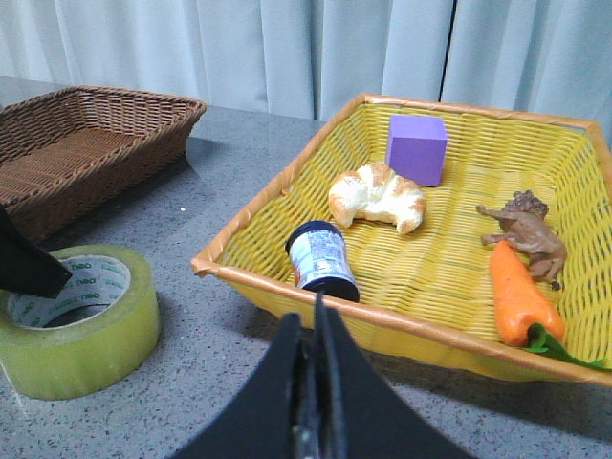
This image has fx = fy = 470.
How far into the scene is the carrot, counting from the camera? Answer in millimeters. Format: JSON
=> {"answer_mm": 337}
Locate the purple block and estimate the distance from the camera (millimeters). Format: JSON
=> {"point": [418, 149], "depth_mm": 514}
